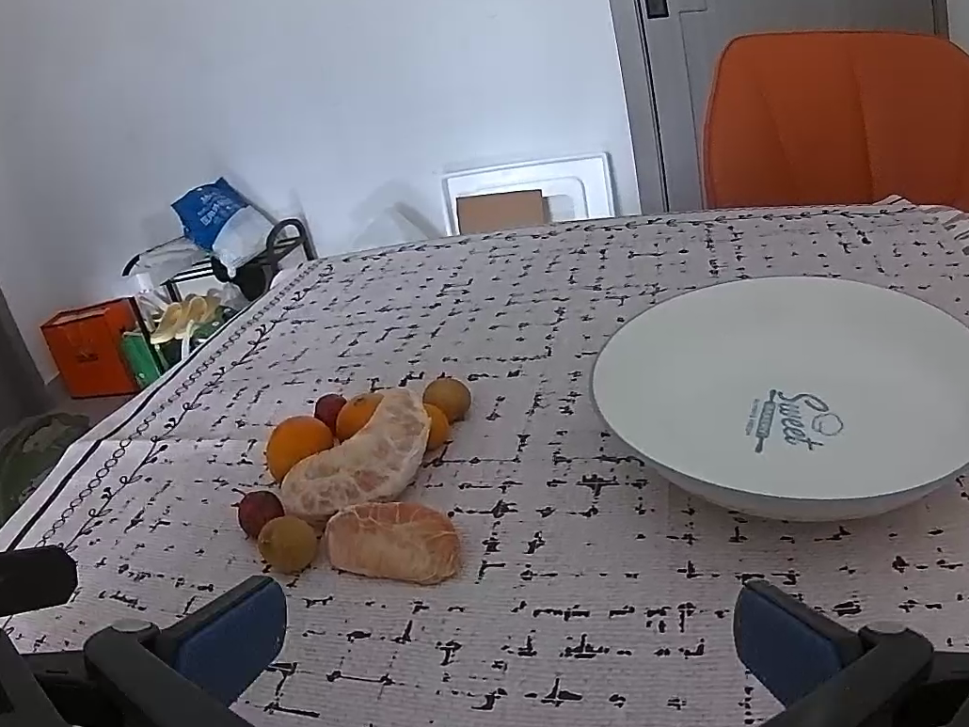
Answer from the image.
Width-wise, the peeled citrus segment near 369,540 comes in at 3.4 cm.
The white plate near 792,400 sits 34.5 cm from the camera.
